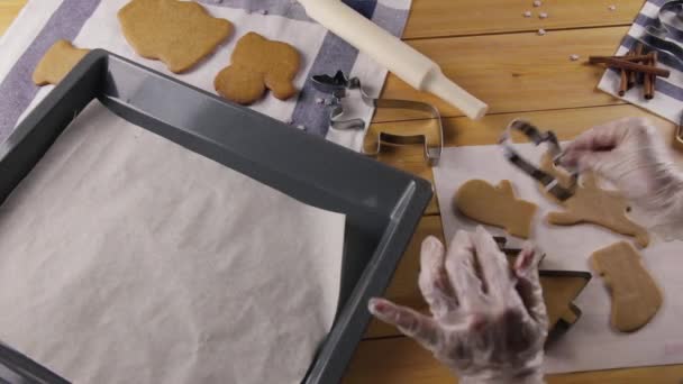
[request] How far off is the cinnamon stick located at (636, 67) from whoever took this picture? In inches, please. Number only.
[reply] 38
